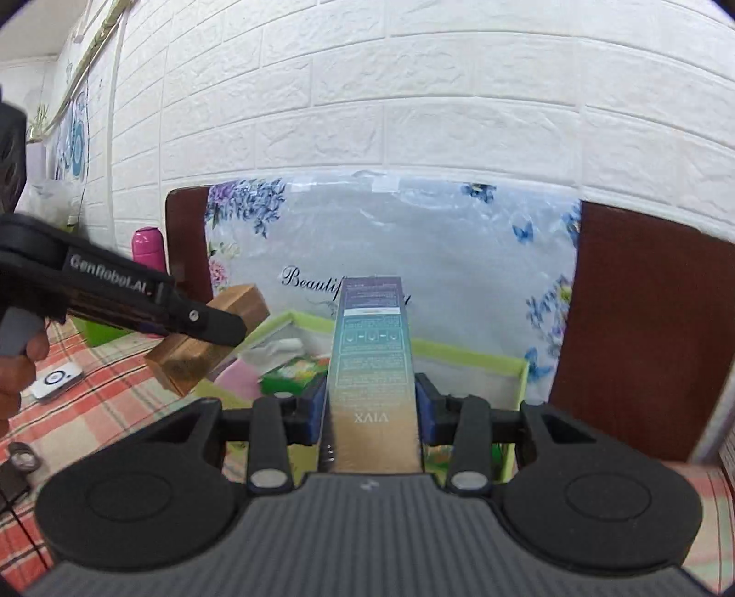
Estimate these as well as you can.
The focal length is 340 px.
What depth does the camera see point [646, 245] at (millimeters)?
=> approximately 219 mm
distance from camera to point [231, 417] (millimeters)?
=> approximately 85 mm
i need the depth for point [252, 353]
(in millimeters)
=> approximately 340 mm
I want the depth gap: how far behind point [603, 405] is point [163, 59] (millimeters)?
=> approximately 206 mm
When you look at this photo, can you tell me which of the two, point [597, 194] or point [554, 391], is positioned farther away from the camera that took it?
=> point [554, 391]
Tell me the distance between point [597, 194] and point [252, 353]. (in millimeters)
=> approximately 374 mm
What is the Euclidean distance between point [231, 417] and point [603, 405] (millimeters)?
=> approximately 336 mm
